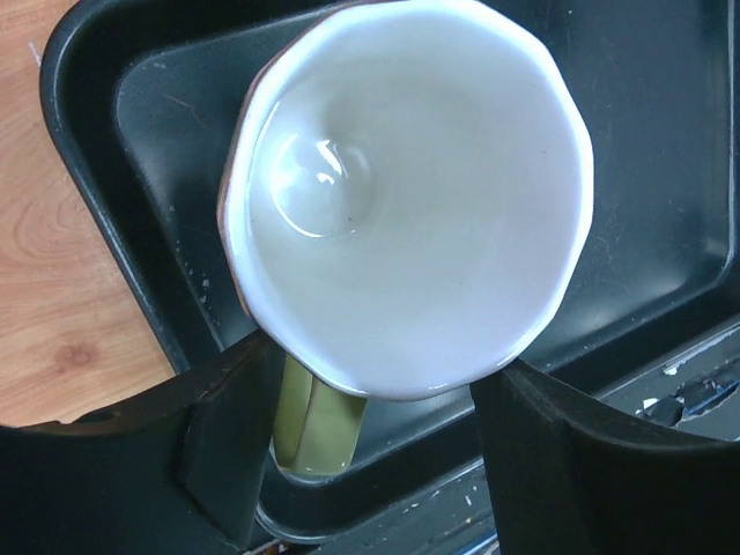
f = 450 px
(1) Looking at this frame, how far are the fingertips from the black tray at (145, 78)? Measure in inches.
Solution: Around 4.9 inches.
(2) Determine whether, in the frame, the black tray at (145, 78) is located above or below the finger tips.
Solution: Above.
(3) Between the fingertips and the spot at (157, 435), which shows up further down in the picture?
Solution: The spot at (157, 435).
